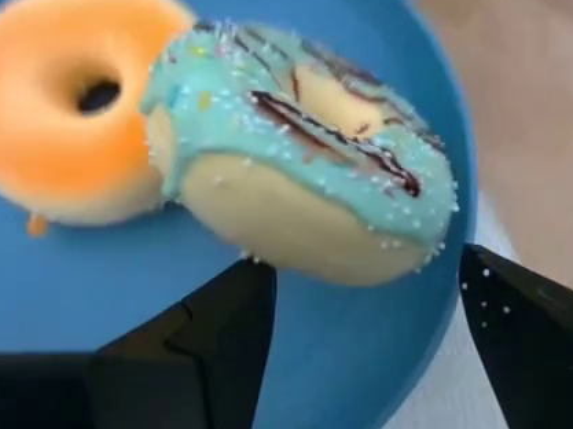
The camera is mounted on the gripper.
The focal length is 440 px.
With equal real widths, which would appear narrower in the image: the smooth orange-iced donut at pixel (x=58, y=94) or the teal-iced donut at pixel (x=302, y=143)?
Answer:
The smooth orange-iced donut.
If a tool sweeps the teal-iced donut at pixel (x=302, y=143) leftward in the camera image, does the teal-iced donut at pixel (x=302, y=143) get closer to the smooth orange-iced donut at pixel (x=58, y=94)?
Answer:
Yes.
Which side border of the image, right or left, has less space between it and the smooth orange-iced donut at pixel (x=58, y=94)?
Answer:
Left.
